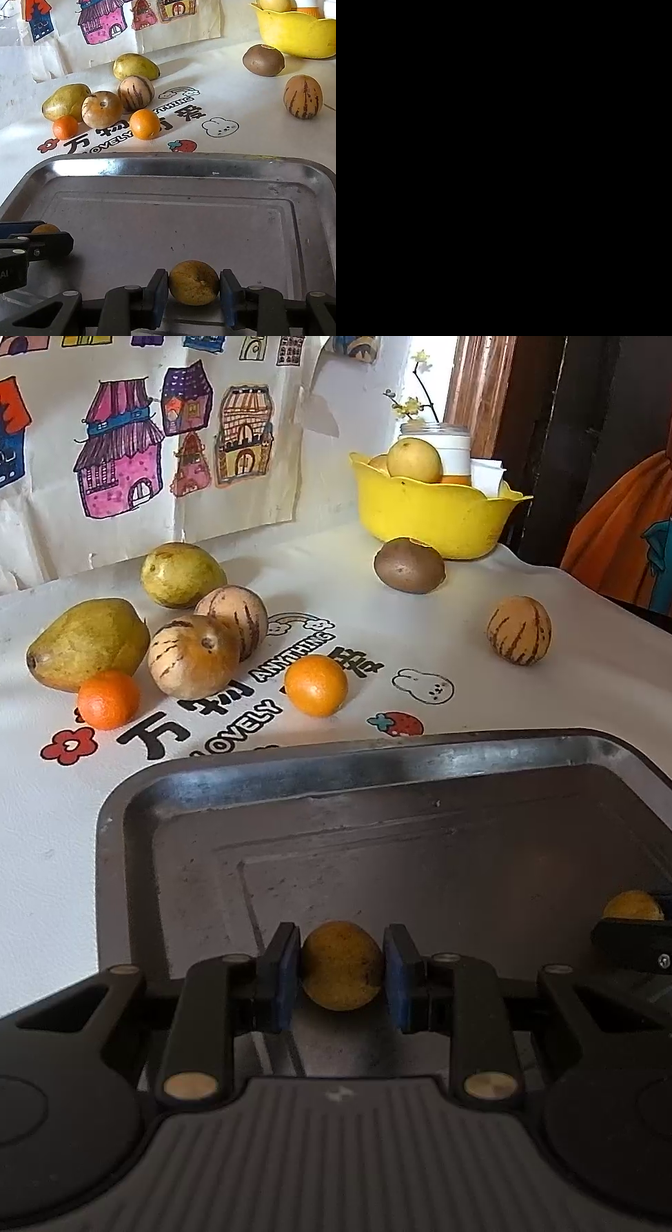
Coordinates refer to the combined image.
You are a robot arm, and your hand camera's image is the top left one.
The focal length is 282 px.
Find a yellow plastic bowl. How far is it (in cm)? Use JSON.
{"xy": [303, 37], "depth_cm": 39.7}
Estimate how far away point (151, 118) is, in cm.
28.7
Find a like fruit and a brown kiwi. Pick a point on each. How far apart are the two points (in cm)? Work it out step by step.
Like fruit: at (193, 287), depth ~ 13.4 cm
Brown kiwi: at (264, 60), depth ~ 37.2 cm
Gap in the image plane ~ 28.3 cm
Depth gap = 37.2 - 13.4 = 23.8 cm
Total distance = sqrt(gap in the image plane**2 + depth gap**2) = sqrt(28.3**2 + 23.8**2) = 37.0 cm
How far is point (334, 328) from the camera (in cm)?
6.4
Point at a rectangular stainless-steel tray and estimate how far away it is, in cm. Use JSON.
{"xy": [322, 191], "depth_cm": 22.1}
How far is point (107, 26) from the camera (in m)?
0.373
